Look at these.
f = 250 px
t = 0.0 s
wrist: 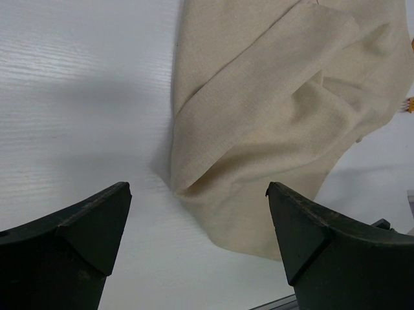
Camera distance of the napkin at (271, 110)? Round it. 26cm
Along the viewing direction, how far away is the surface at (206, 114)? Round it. 25cm
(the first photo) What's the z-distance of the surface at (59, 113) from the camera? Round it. 20cm
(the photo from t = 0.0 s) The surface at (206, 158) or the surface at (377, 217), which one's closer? The surface at (206, 158)
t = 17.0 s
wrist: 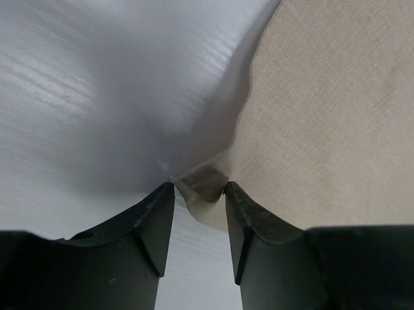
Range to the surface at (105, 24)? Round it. 10cm
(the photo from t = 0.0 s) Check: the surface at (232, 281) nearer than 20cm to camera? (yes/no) No
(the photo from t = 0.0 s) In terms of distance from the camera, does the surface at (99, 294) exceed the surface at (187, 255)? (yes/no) No
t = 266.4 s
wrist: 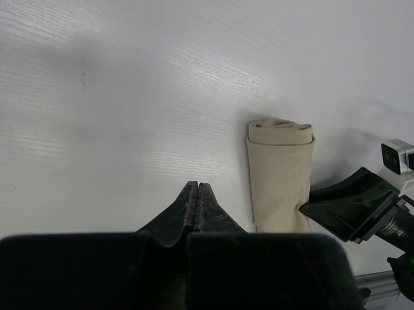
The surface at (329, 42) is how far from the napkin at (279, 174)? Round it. 18cm
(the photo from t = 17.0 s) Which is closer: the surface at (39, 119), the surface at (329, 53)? The surface at (39, 119)
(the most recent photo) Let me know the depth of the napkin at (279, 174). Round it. 32cm
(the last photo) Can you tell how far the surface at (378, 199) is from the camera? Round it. 34cm
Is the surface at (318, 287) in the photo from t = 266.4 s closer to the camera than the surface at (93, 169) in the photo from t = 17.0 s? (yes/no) Yes
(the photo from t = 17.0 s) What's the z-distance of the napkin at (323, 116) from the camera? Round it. 15cm
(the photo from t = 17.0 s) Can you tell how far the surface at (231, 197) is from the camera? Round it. 13cm
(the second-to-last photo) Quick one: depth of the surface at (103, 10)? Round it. 10cm
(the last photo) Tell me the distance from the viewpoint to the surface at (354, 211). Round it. 34cm
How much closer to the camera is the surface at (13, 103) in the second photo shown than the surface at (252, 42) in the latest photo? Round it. 17cm
